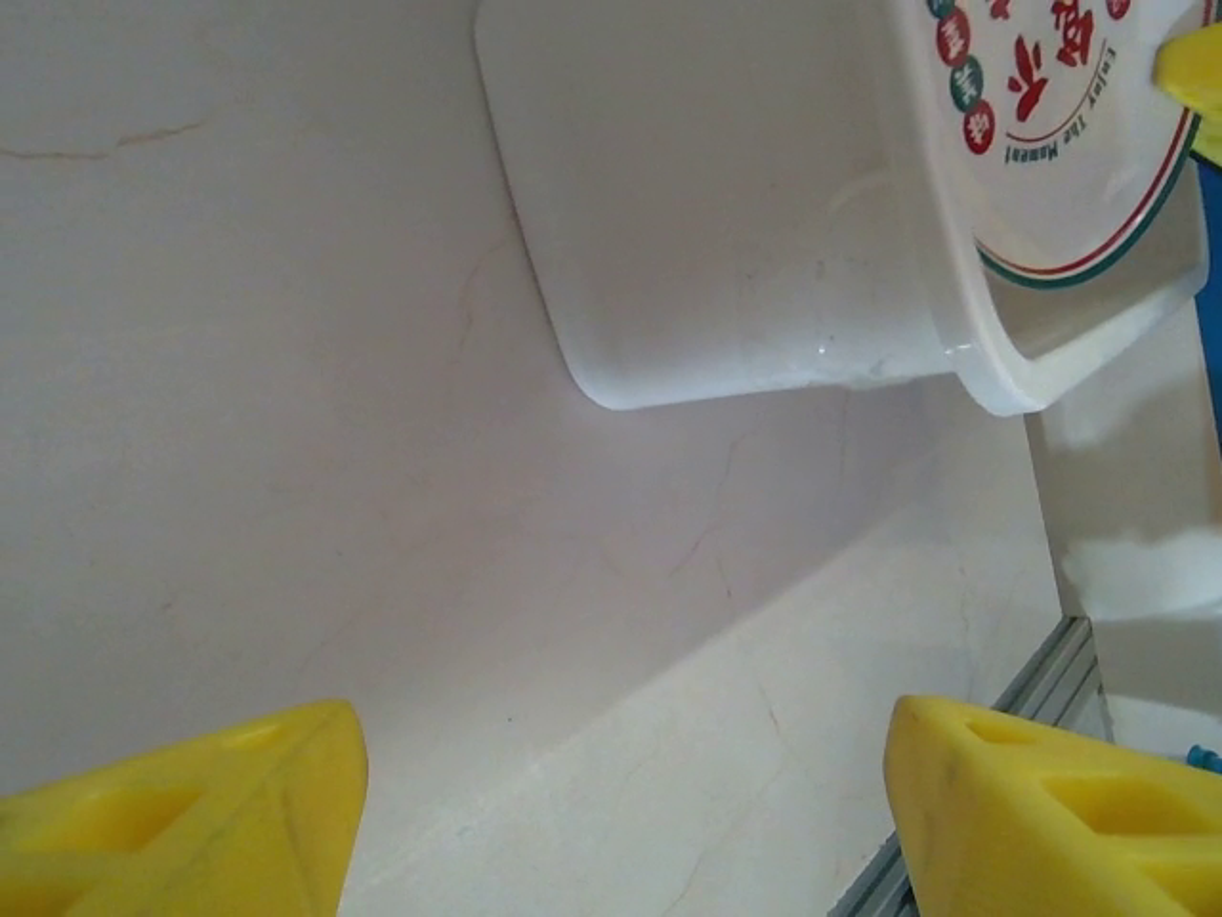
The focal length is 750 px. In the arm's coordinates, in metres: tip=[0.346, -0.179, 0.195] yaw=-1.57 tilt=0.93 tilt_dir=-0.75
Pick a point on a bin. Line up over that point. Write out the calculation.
Bin: pixel (726, 209)
Going straight down, the gripper lands at: (225, 655)
Error right in the image ≈ 0.111 m
Error up in the image ≈ 0.138 m
Image right, in the arm's axes = (cos(yaw), sin(yaw)) = (cos(-1.57), sin(-1.57)) = (0.001, -1.000)
Image up, in the arm's axes = (-sin(yaw), cos(yaw)) = (1.000, 0.001)
Move = error right × image right + error up × image up = 0.111 × (0.001, -1.000) + 0.138 × (1.000, 0.001) = (0.138, -0.111) m
Target = tip + move = (0.346, -0.179) + (0.138, -0.111) = (0.484, -0.290) m
Distance to move = √(0.138² + (-0.111)²) = 0.177 m
Already lined up (within 0.02 m)? 0.177 ≥ 0.02, so no
